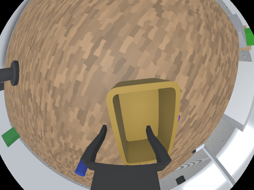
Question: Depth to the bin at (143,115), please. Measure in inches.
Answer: Roughly 5.6 in from the viewpoint.

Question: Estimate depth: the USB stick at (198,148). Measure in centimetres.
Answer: About 17.3 cm from the camera.

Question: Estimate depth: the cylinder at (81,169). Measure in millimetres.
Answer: About 138 mm.

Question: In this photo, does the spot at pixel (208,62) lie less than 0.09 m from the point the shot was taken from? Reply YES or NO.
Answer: NO

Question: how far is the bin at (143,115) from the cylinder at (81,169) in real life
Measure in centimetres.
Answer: 20.3 cm

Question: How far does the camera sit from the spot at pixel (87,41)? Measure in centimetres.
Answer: Its depth is about 11.4 cm.

